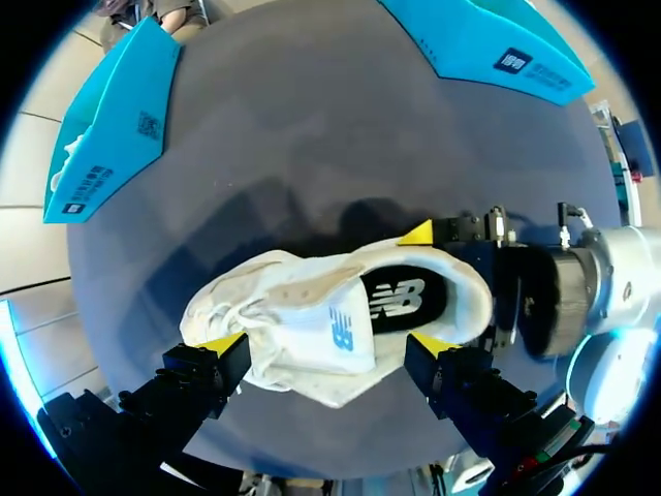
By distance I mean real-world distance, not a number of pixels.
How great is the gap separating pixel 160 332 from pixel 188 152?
0.28 m

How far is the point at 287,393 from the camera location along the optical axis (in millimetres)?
242

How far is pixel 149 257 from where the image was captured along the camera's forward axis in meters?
0.24

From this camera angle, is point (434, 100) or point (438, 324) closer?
point (438, 324)

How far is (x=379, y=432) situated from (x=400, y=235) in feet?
0.94

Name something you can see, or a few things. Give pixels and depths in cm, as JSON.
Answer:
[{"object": "dark insole", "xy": [398, 300], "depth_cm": 18.2}, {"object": "white tongue", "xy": [335, 336], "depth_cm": 12.8}]

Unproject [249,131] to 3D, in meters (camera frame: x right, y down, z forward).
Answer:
(-0.095, -0.145, 0.220)

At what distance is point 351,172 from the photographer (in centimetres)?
21.6

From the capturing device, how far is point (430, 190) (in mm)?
210

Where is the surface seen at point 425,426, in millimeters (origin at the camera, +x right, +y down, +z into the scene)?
(147, 265, 231)

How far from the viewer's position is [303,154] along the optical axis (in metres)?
0.22

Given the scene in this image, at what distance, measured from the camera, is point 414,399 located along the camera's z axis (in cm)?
22.9

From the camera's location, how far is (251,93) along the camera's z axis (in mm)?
216

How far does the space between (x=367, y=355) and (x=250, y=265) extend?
0.14 meters

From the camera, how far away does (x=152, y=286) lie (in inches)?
9.79

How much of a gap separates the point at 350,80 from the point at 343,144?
97mm

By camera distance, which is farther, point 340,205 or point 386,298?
point 340,205

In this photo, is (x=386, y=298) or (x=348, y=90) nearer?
(x=386, y=298)
